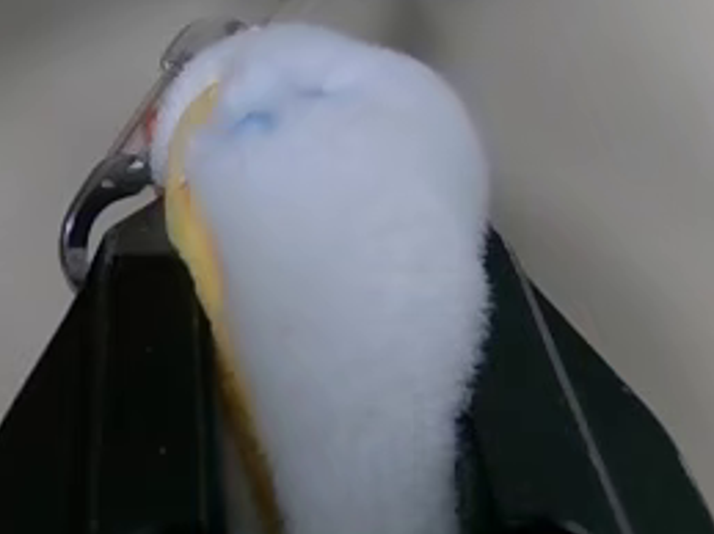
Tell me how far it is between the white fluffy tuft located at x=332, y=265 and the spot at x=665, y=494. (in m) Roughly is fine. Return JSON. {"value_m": 0.02}
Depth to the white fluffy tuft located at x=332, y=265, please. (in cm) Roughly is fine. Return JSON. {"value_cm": 7}
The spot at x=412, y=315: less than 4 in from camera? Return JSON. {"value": true}
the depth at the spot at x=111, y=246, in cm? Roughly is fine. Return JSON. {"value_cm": 8}
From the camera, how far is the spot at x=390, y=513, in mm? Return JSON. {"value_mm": 64}
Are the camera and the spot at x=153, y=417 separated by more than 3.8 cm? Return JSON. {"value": true}
